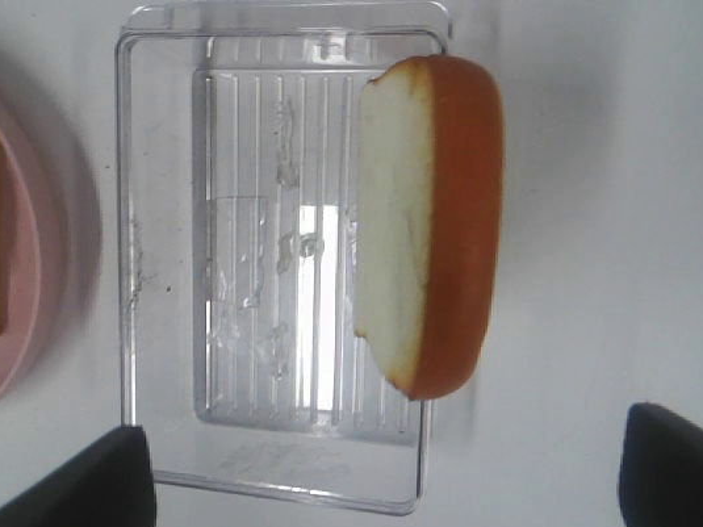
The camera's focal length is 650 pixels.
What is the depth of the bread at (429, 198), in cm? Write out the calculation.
Physical size ≈ 9.5 cm
Opposite edges: (422, 397), (435, 56)
Size in pixels = √((435 − 422)² + (397 − 56)²) = 341 px
Distance from the camera = focal length × physical size ÷ size in pixels = 650 × 9.5 ÷ 341 = 18.1 cm
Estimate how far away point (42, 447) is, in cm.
36.2
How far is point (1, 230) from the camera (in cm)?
33.7
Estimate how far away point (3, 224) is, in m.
0.337
